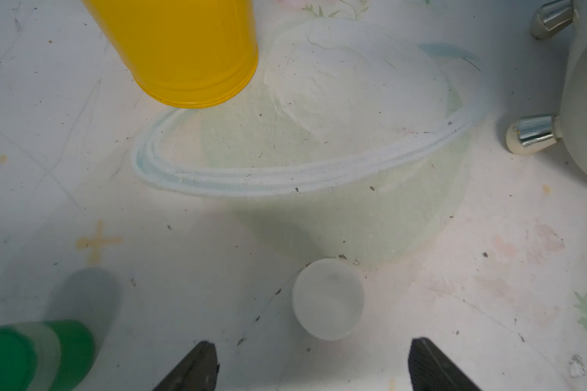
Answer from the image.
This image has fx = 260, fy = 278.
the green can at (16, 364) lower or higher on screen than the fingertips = Lower.
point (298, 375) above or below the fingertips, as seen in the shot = Below.
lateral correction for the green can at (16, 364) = 11.5 cm to the left.
